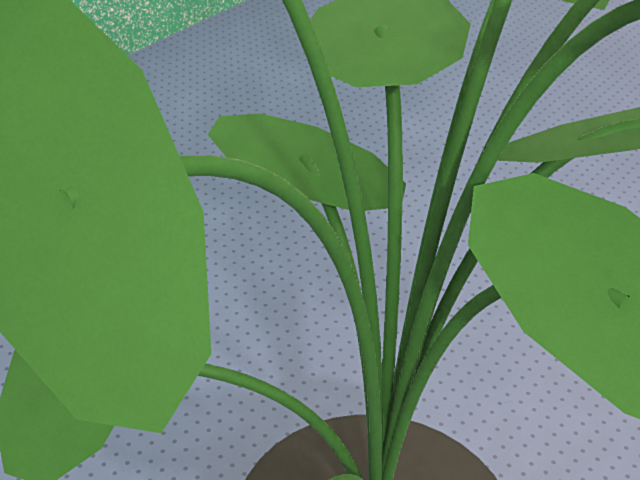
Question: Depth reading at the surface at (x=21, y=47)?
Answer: around 6.1 in

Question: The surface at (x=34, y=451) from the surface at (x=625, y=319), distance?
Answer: around 5.8 in

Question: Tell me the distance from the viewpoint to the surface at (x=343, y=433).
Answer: around 14.1 in

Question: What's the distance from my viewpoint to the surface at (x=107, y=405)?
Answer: around 5.9 in

